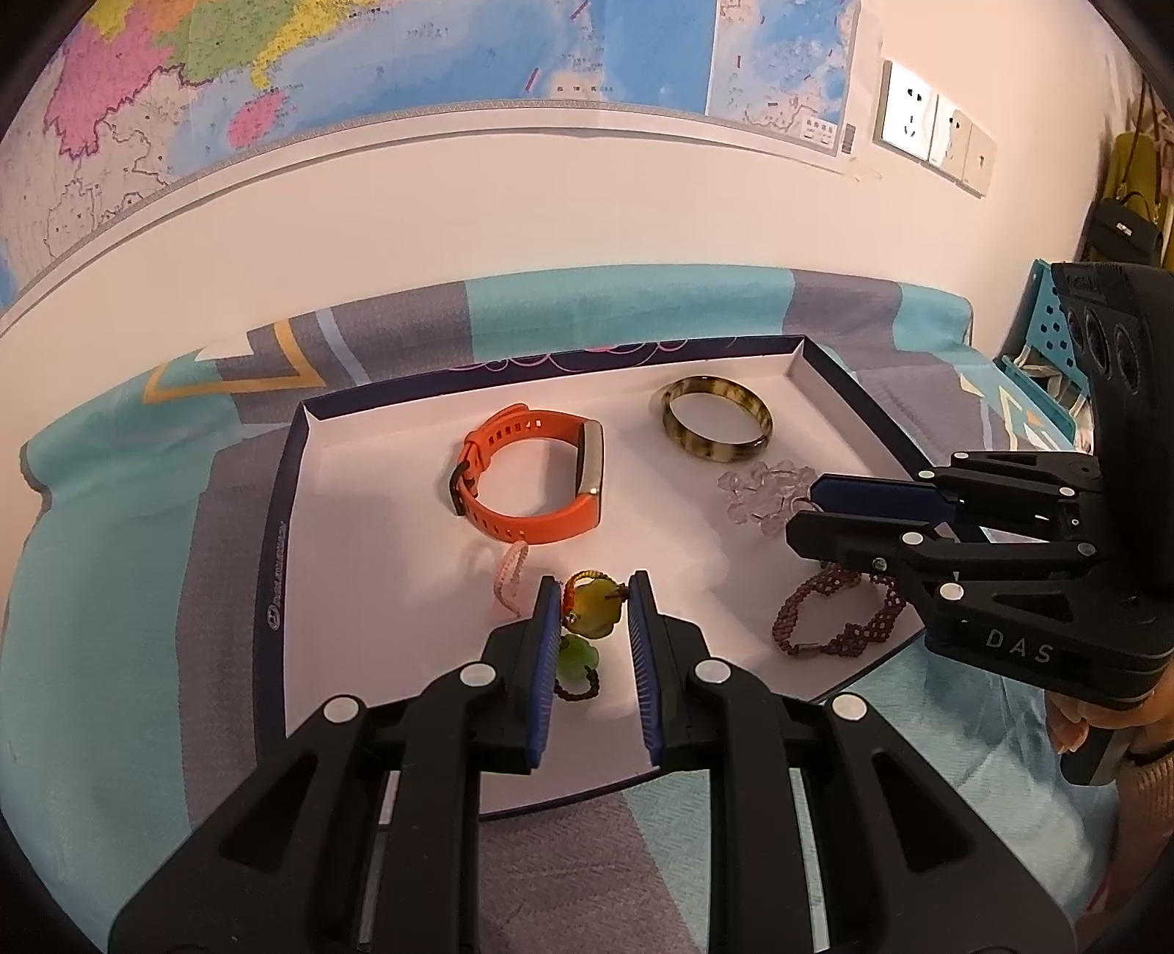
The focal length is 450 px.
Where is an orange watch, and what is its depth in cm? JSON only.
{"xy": [511, 425], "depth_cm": 20.4}
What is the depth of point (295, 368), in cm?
22.7
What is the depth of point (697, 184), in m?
0.26
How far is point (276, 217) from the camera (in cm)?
18.2
